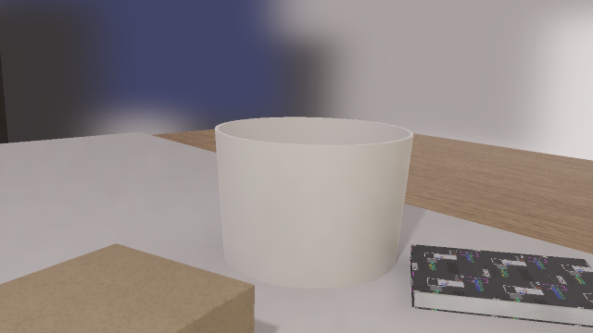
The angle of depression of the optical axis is 12°.
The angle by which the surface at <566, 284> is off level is 0°.
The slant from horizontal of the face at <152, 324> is 0°.
